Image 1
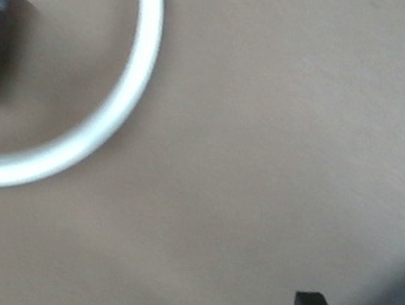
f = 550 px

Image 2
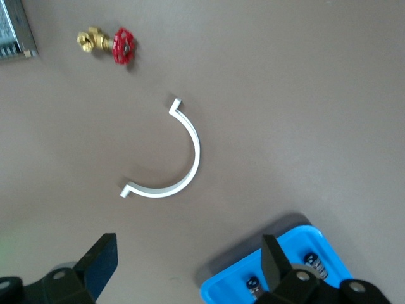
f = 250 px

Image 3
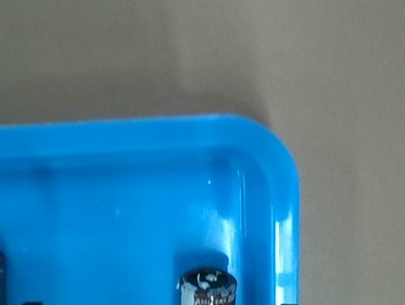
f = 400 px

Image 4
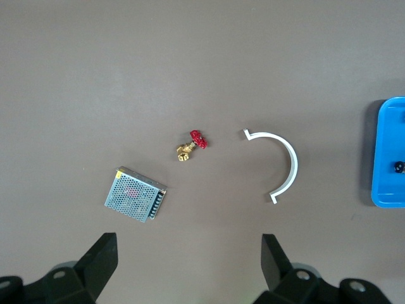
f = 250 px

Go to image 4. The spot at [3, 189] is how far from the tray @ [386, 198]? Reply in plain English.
I get 0.982 m.
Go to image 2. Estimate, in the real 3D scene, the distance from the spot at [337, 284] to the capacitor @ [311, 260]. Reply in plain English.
I'd say 0.101 m.
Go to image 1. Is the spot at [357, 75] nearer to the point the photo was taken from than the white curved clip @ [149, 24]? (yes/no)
No
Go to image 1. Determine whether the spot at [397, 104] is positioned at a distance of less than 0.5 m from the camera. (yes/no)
Yes
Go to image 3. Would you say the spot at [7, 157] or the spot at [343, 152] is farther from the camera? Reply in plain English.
The spot at [343, 152].
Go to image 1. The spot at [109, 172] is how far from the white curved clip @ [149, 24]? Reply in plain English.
Best guess: 0.079 m.
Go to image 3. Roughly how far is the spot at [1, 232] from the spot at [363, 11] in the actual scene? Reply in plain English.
The distance is about 0.222 m.
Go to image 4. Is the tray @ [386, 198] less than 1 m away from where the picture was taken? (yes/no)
Yes
